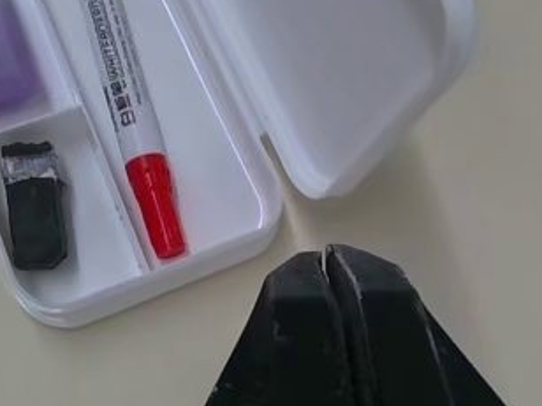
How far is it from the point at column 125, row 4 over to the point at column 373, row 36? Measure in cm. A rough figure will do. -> Around 12 cm.
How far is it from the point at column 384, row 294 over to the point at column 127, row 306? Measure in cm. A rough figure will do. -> Around 15 cm.
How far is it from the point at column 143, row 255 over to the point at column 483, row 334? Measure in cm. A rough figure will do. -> Around 12 cm.
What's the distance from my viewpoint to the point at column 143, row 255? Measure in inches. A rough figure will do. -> Maybe 9 in.
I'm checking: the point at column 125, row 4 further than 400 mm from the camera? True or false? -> False.
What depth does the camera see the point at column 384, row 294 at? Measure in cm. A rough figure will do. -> Maybe 8 cm.
